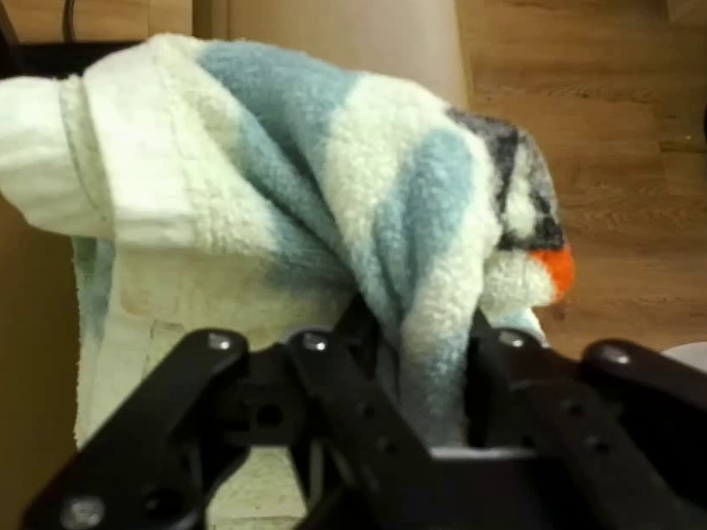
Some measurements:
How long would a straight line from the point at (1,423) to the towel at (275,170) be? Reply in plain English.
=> Looks like 308 mm.
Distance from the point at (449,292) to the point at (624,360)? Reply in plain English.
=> 35 mm or so.
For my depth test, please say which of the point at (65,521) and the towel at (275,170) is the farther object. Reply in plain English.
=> The towel at (275,170) is further away.
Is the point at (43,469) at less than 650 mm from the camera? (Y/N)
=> Y
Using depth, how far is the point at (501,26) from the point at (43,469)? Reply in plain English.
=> Best guess: 1009 mm.
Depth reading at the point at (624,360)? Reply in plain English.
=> The depth is 127 mm.
